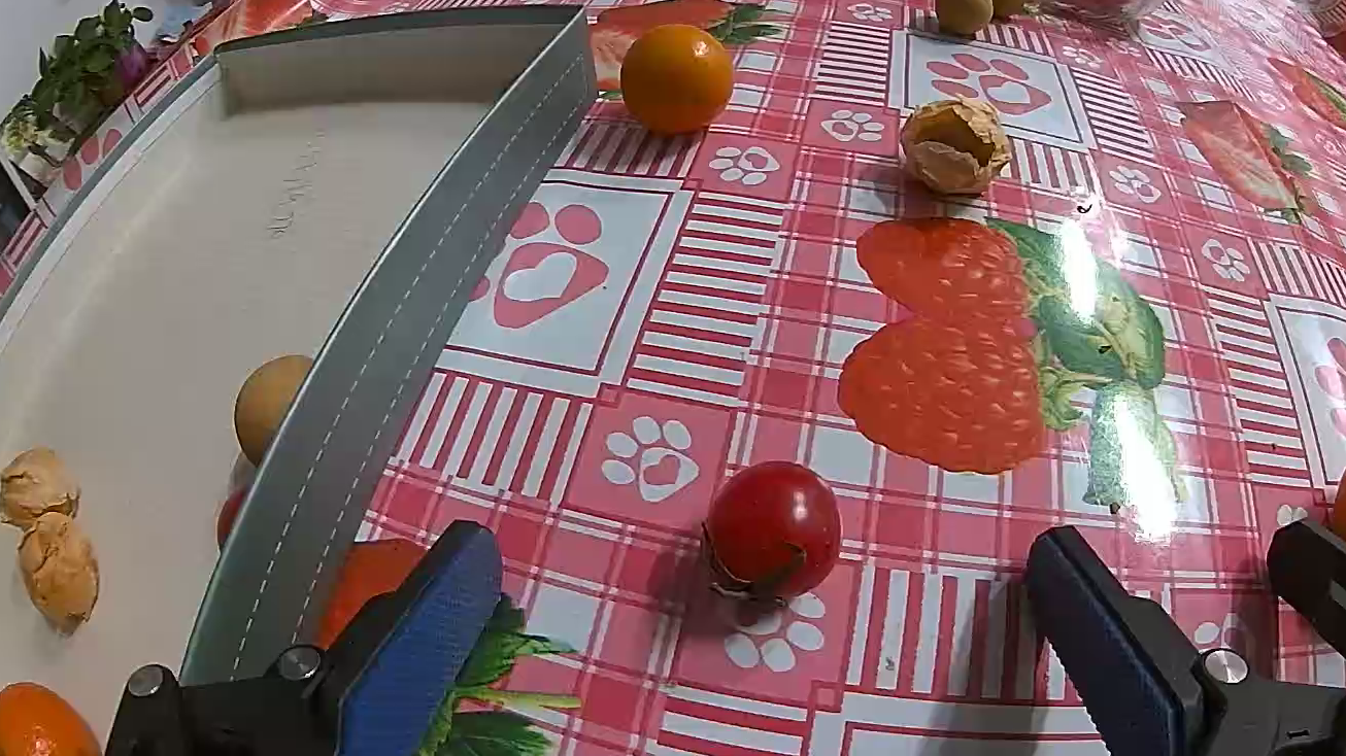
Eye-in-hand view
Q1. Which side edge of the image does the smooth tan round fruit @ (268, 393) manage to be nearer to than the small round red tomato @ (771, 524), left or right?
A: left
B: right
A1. A

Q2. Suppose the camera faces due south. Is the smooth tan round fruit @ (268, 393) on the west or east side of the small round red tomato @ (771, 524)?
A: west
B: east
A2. B

